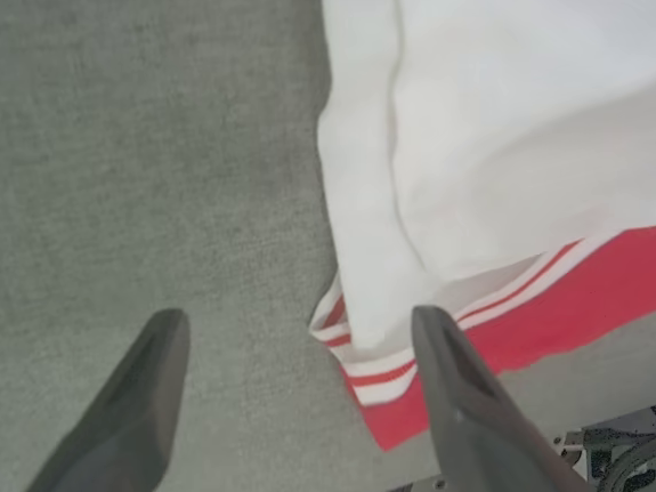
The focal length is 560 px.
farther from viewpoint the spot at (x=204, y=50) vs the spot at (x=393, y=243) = The spot at (x=393, y=243).
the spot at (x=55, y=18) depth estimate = 140 millimeters.
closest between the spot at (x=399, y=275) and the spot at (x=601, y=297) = The spot at (x=399, y=275).
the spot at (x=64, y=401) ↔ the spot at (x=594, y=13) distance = 198 millimeters.
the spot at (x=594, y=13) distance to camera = 158 millimeters.
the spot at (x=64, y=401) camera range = 176 millimeters.
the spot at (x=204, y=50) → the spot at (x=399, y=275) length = 90 millimeters.
